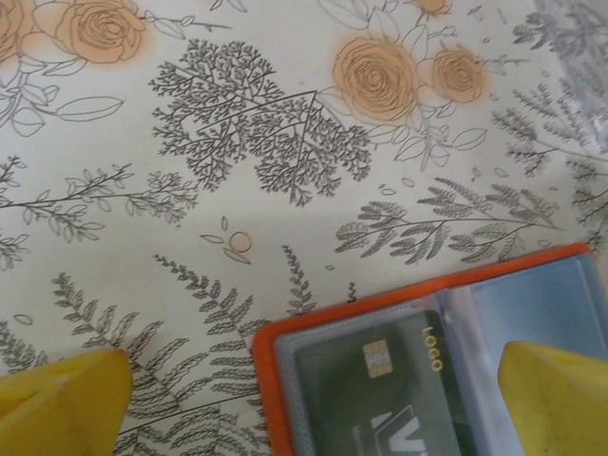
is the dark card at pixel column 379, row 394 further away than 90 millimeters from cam Yes.
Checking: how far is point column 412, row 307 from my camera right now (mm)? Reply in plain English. Point column 412, row 307 sits about 136 millimeters away.
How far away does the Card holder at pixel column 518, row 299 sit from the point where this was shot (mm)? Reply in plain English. Somewhere near 142 millimeters.
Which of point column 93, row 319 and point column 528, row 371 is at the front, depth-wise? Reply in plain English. Point column 528, row 371, by the look of it.
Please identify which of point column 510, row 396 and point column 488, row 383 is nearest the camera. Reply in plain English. It's point column 510, row 396.
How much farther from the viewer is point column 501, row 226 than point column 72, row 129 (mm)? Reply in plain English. 38 millimeters farther.
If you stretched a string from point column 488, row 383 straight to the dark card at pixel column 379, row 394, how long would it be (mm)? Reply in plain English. It comes to 43 millimeters.
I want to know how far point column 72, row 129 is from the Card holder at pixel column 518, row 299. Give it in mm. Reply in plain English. Roughly 172 millimeters.
